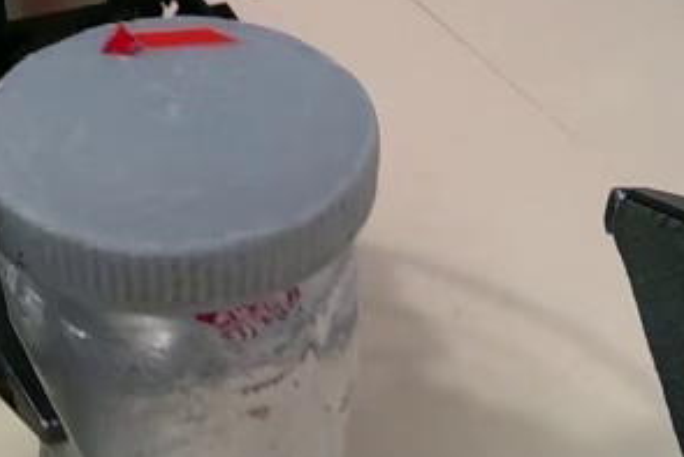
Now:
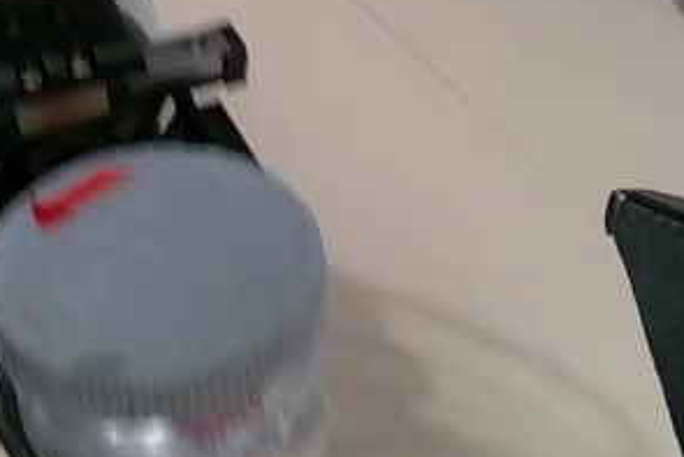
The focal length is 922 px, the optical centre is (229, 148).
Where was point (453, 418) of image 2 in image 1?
[472, 381]
